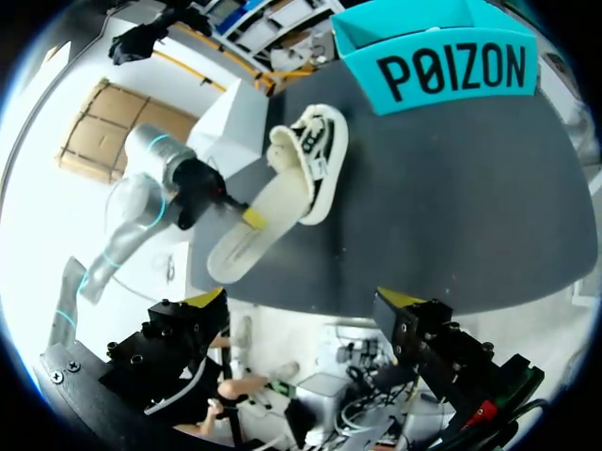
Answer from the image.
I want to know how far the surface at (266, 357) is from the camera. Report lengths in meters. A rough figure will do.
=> 1.29 meters, roughly.
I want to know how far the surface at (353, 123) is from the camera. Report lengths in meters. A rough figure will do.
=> 0.38 meters, roughly.
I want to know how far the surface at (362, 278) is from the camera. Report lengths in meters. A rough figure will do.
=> 0.30 meters, roughly.
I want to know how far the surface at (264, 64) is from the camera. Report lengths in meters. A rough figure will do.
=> 1.88 meters, roughly.
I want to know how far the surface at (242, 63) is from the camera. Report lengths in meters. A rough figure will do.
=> 1.53 meters, roughly.
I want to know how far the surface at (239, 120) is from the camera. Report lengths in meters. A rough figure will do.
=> 0.50 meters, roughly.
